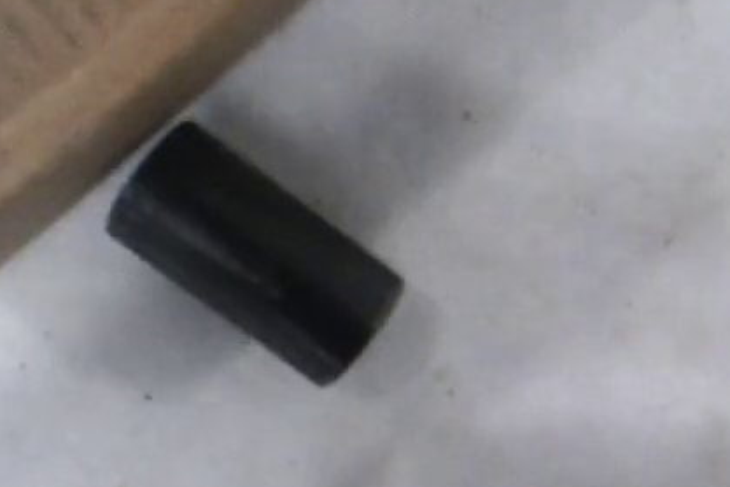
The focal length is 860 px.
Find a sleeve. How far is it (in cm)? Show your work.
Position in the image: (256, 251)
Endpoints: (138, 168), (369, 341)
Span in the image = sqrt((369 - 138)^2 + (341 - 168)^2) = 289 px
True span ≈ 3.4 cm
Depth = focal length * true span / span in the image = 860 * 3.4 / 289 = 10.1 cm
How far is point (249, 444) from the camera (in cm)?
11.9
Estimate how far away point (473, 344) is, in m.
0.119
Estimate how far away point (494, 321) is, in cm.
11.9
